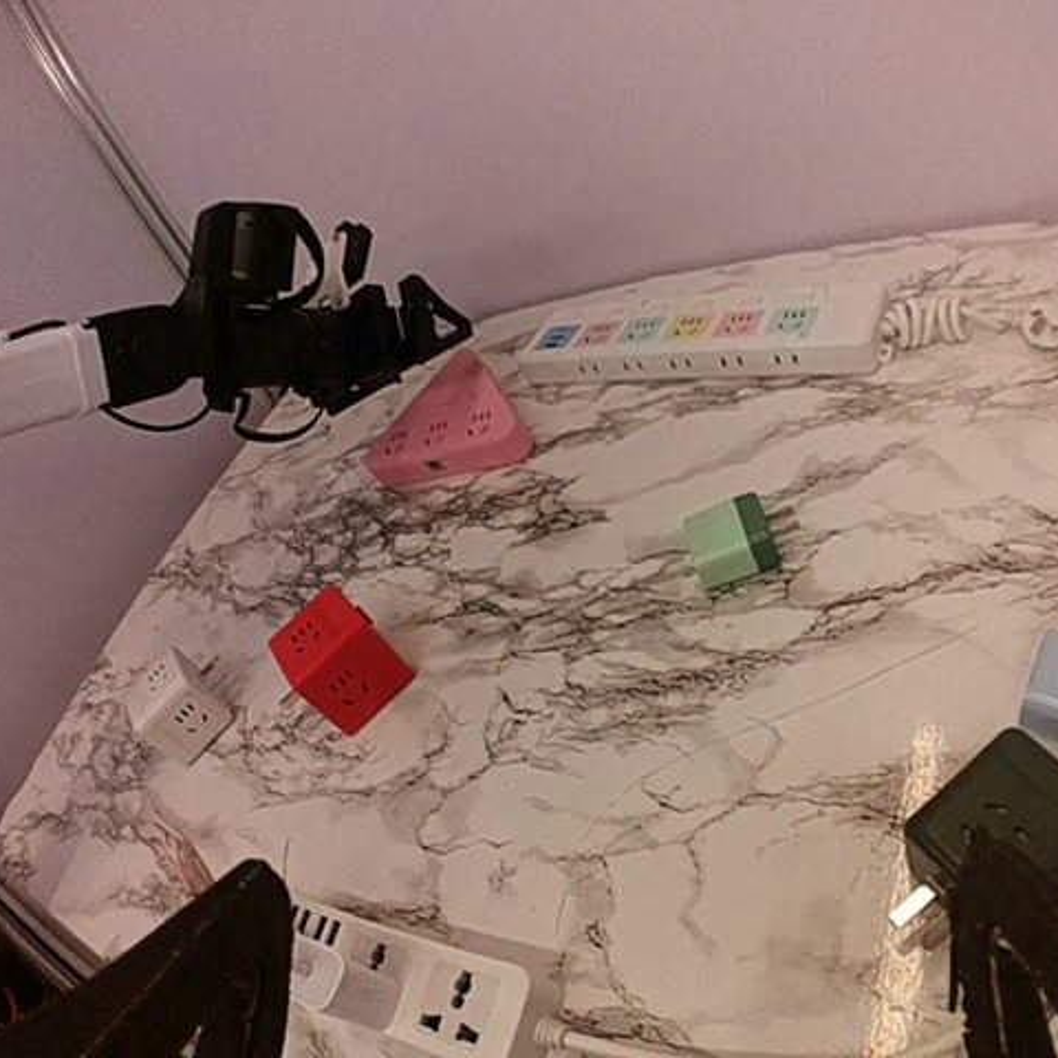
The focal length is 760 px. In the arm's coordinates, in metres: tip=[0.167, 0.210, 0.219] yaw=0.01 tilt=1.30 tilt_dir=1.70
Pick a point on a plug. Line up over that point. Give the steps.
Plug: at (1017, 794)
Going straight down, the gripper lands at: (837, 1051)
Gap right in the image ≈ 0.082 m
Gap up in the image ≈ 0.065 m
Image right, in the arm's axes = (cos(yaw), sin(yaw)) = (cos(0.01), sin(0.01)) = (1.000, 0.010)
Image up, in the arm's axes = (-sin(yaw), cos(yaw)) = (-0.010, 1.000)
Move = gap right * image right + gap up * image up = 0.082 * (1.000, 0.010) + 0.065 * (-0.010, 1.000) = (0.081, 0.066) m
New position = tip + move = (0.167, 0.210) + (0.081, 0.066) = (0.248, 0.276) m
Distance to move = sqrt(0.081^2 + 0.066^2) = 0.104 m
Lined up before moving (within 0.02 m)? 0.104 >= 0.02, so no
